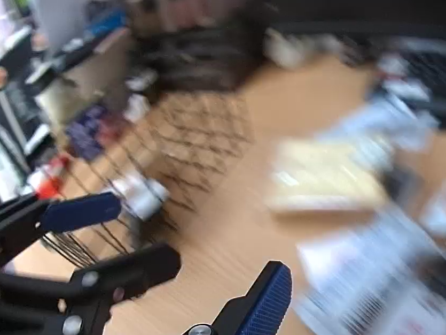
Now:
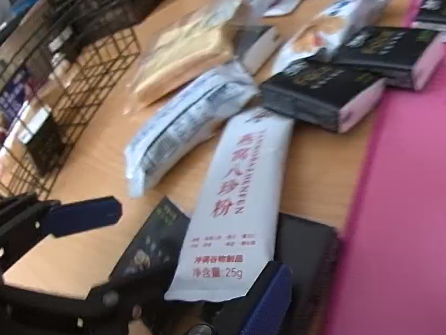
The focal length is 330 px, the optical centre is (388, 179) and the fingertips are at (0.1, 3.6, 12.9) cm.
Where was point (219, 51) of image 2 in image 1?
[378, 198]
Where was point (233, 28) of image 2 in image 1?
[388, 177]
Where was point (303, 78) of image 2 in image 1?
out of view
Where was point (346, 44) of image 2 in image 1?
out of view
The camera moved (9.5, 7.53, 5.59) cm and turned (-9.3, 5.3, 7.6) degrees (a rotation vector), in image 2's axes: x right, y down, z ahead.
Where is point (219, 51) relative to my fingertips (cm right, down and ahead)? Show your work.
In image 1: (378, 198)
Lens distortion: too large to triangulate
Estimated depth ≈ 20.9 cm
Right of the camera ≈ -12.6 cm
Down from the camera ≈ -9.5 cm
Offset = (right, down, depth) − fingertips = (-12.6, -9.5, 20.9) − (0.1, 3.6, 12.9) = (-12.7, -13.1, 8.0) cm
Between the fingers? no
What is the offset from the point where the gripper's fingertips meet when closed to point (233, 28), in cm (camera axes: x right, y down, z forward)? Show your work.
In image 1: (388, 177)
Lens distortion: too large to triangulate
Estimated depth ≈ 21.6 cm
Right of the camera ≈ -12.1 cm
Down from the camera ≈ -11.6 cm
Offset = (right, down, depth) − fingertips = (-12.1, -11.6, 21.6) − (0.1, 3.6, 12.9) = (-12.2, -15.2, 8.7) cm
Between the fingers? no
